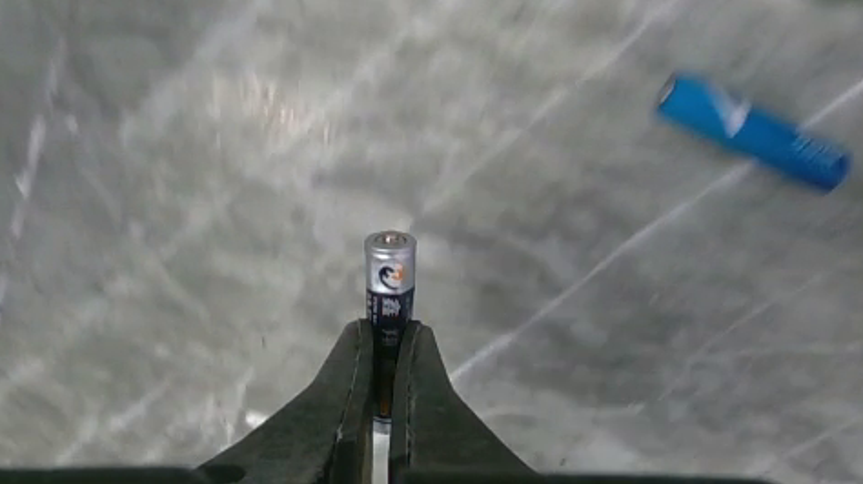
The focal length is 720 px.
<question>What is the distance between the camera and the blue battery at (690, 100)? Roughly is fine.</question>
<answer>Close to 15 cm.</answer>
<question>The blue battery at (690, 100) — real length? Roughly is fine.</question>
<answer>About 4 cm, I think.</answer>
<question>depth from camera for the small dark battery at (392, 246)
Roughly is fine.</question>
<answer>14 cm.</answer>
